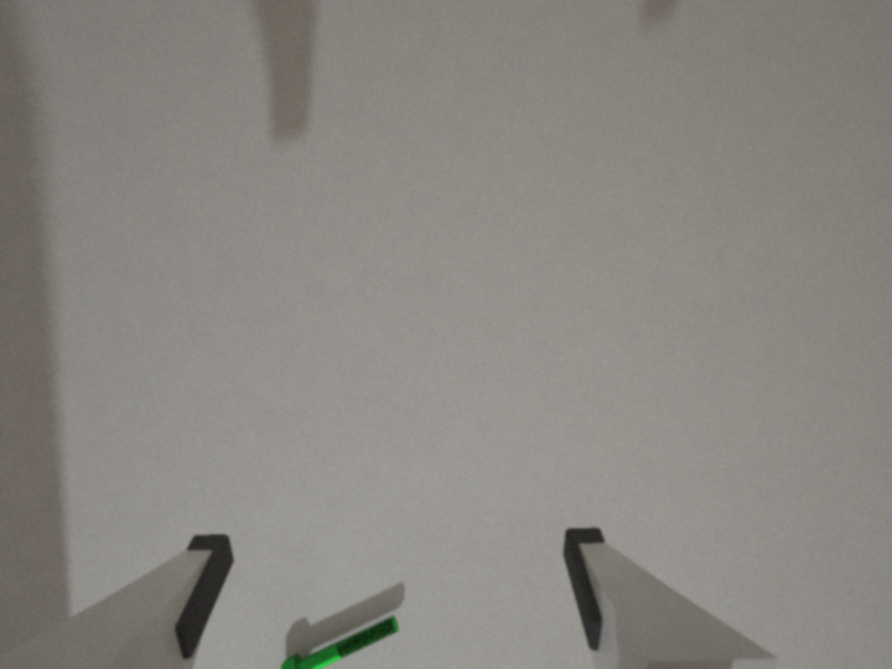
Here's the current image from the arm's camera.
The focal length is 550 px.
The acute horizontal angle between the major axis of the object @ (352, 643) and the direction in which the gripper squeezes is 22°.
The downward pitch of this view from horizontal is 71°.
